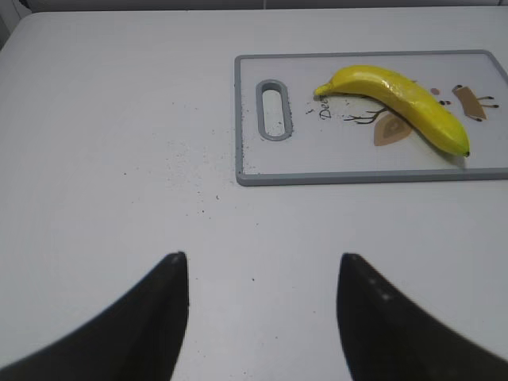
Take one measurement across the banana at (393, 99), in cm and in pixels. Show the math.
Real size ≈ 16.2 cm
Edge pixels: (334, 74), (465, 131)
Size in pixels = sqrt((465 - 334)^2 + (131 - 74)^2) = 143 px
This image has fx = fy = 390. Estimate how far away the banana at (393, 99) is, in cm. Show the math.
Distance from the camera = focal length * real size / size in pixels = 390 * 16.2 / 143 = 44.2 cm
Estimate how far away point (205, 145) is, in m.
0.455
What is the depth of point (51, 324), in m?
0.330
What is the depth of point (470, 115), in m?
0.466
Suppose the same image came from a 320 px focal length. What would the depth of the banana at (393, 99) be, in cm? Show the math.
Distance from the camera = focal length * real size / size in pixels = 320 * 16.2 / 143 = 36.3 cm
